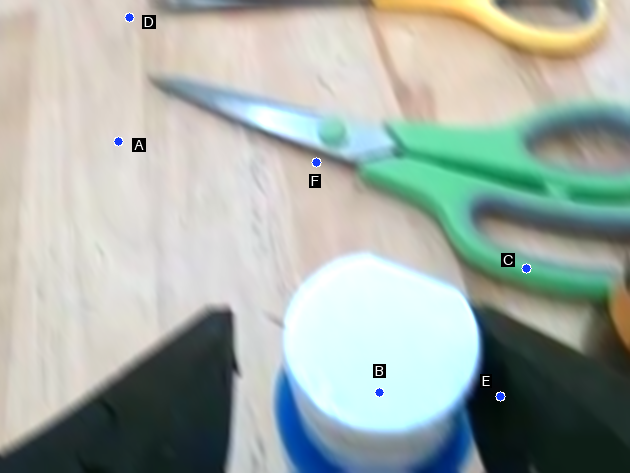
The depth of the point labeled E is 9.1 centimetres.
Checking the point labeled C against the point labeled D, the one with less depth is the point labeled C.
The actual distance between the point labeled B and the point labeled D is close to 24.3 centimetres.
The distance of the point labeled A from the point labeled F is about 7.5 centimetres.
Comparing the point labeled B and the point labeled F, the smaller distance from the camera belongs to the point labeled B.
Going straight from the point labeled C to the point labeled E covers 12.0 centimetres.
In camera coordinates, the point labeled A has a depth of 24.8 centimetres.
